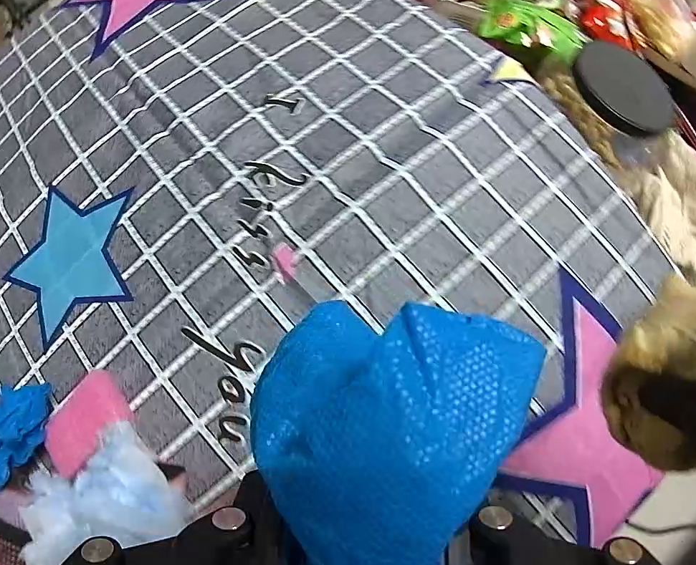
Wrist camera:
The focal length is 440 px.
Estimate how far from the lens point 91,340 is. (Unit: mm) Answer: 276 mm
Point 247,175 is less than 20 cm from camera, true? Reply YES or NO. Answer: NO
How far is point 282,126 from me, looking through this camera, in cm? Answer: 31.5 cm
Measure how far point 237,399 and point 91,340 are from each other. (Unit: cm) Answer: 12.0 cm
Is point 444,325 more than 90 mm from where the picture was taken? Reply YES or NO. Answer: NO
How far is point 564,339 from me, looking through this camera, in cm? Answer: 27.4 cm
